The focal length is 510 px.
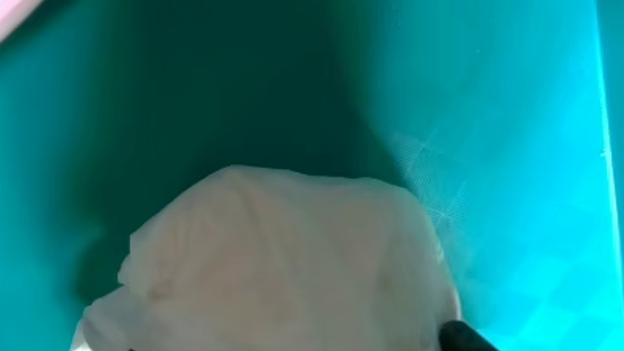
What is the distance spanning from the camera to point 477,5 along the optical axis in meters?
0.09

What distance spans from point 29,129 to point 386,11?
6.8 cm

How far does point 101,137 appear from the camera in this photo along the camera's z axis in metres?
0.10

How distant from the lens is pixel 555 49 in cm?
9.5

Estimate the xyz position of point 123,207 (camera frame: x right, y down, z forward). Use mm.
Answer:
(-37, 6, 101)

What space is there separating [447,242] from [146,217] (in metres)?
0.06

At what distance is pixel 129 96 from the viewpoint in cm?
9.2

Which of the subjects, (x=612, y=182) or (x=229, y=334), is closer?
(x=229, y=334)

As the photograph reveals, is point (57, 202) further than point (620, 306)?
No

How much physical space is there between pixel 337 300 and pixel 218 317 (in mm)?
19

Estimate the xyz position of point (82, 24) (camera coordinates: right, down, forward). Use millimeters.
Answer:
(-39, -26, 86)

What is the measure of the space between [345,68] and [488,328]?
75mm

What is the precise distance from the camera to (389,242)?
3.61 inches

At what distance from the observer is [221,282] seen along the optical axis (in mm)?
85

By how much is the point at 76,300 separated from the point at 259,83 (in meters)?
0.06

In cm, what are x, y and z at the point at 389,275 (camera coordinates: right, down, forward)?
(1.3, 1.7, 8.8)

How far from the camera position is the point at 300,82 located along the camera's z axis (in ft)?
0.31

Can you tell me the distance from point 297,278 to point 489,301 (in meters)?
0.06

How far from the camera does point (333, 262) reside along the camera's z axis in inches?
3.43

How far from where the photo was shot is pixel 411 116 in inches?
3.87

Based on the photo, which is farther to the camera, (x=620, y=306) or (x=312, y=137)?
(x=620, y=306)
